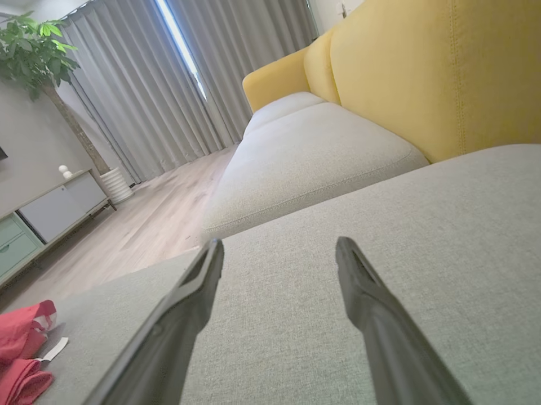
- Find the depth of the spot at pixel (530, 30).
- 1.4 feet
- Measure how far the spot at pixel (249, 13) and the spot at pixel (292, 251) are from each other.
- 11.6 feet
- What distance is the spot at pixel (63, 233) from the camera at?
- 7.4 feet
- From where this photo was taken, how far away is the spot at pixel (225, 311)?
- 0.9 feet
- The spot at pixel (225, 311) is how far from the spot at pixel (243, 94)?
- 11.5 feet
